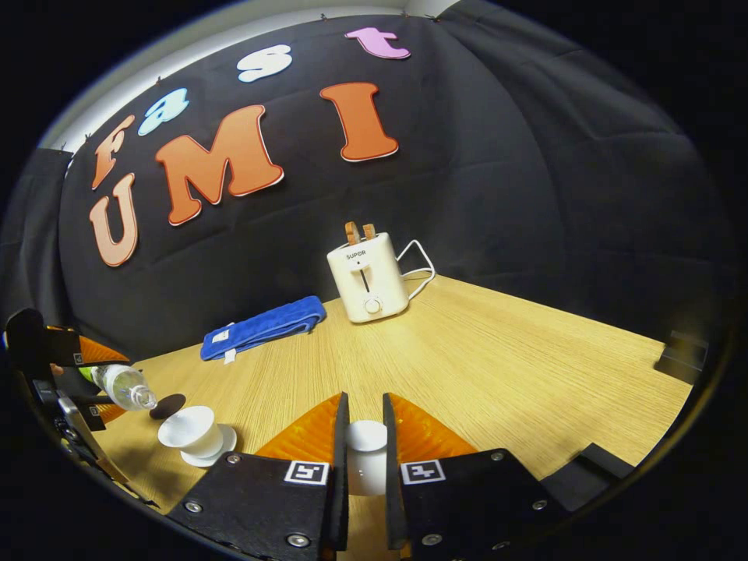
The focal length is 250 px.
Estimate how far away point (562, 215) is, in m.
0.482
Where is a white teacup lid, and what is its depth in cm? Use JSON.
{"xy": [367, 456], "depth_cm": 8.1}
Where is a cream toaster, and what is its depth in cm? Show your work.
Location: (368, 276)
Edge pixels: (334, 282), (395, 261)
Apparent size = √((395 − 334)² + (282 − 261)²) = 65 px
Physical size ≈ 12.2 cm
Depth = focal length × physical size / apparent size = 250 × 12.2 / 65 = 46.9 cm
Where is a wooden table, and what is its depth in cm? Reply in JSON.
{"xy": [485, 366], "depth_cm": 22.1}
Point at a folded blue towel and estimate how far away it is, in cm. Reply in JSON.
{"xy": [262, 326], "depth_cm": 58.5}
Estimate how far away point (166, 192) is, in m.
0.507
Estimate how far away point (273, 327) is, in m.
0.553
